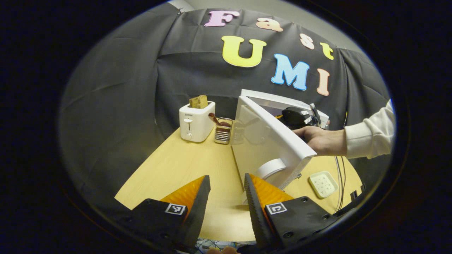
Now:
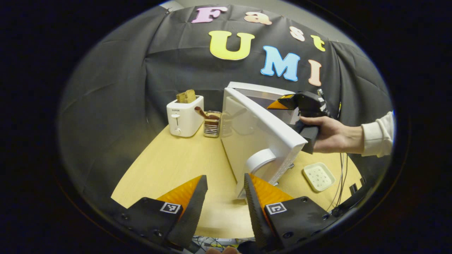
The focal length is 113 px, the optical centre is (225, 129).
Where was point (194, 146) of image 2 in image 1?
[204, 151]
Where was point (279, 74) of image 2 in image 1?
[288, 83]
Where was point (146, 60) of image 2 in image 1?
[157, 61]
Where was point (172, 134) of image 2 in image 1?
[183, 138]
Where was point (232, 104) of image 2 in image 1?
[246, 112]
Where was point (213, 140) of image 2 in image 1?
[223, 146]
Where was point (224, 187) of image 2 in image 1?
[233, 194]
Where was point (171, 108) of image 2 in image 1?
[184, 112]
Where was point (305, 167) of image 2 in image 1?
[311, 175]
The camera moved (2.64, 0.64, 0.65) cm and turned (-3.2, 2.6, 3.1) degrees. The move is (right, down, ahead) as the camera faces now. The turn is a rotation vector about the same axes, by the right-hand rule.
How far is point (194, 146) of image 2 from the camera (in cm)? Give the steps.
In image 1: (204, 151)
Lens distortion: small
Corrected for the turn = (204, 151) rotated by (3.2, -2.6, -3.1) degrees = (200, 146)
Shift in x = 200 − 194 = 6 px, too small to triangulate
Depth ≈ 46.3 cm
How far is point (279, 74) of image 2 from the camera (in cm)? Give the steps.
In image 1: (288, 83)
Lens distortion: too large to triangulate
Depth ≈ 77.9 cm
